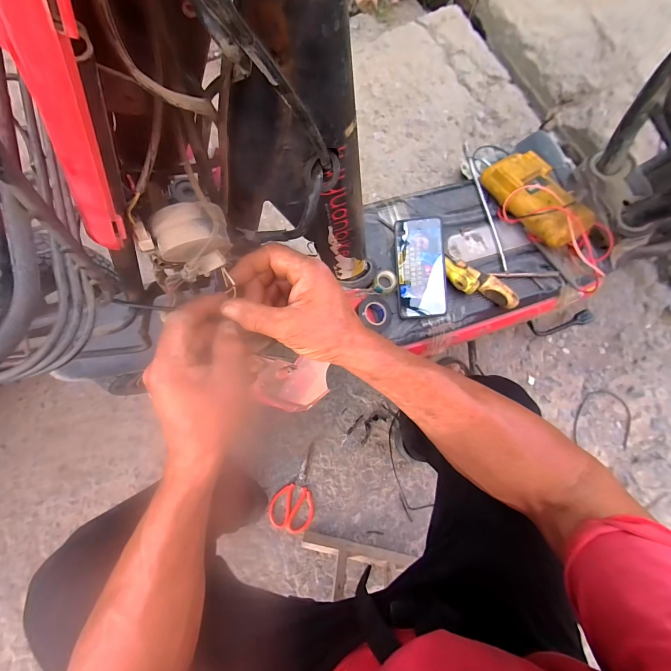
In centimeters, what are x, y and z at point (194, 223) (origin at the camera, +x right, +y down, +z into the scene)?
(-8.8, -7.0, 20.2)

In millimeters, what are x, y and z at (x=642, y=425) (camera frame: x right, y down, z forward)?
(847, 249, 894)

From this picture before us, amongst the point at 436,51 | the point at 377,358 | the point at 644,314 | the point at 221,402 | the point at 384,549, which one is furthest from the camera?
the point at 436,51

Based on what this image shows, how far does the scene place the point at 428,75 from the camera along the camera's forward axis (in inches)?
45.46

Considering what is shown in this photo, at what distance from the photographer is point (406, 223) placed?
21.16 inches

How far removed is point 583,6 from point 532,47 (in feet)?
1.225

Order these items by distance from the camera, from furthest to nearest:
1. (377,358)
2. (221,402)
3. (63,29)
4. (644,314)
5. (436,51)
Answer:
(436,51) → (644,314) → (377,358) → (221,402) → (63,29)

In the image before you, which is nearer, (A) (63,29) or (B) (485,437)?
(A) (63,29)

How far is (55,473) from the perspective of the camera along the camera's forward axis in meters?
0.802

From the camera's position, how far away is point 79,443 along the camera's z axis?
80.8 cm

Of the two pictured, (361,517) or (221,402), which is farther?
(361,517)

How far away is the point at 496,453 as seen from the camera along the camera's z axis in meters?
0.291

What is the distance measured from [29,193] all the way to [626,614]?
1.304ft

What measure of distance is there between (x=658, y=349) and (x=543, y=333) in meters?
0.369

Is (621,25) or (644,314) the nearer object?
(644,314)

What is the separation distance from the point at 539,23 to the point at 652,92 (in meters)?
1.236

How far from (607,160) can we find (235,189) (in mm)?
659

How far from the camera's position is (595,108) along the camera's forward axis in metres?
1.136

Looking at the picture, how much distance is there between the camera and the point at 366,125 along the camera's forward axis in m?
1.115

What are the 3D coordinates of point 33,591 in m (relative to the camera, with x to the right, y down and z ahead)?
(-0.302, 0.256, 0.324)

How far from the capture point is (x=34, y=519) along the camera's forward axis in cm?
76.8

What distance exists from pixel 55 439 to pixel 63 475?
3.63 inches

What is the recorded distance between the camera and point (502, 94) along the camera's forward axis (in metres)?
1.140
